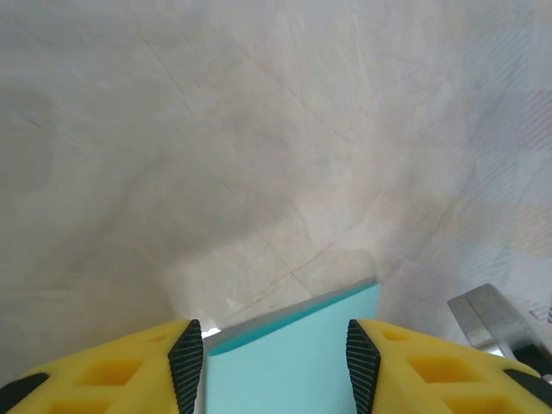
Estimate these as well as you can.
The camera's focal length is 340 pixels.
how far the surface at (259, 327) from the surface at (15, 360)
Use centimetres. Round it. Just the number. 7
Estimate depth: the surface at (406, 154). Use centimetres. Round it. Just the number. 16
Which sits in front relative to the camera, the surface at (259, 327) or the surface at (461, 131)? surface at (259, 327)
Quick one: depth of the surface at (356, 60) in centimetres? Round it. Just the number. 13
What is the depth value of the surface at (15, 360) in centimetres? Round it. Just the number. 7
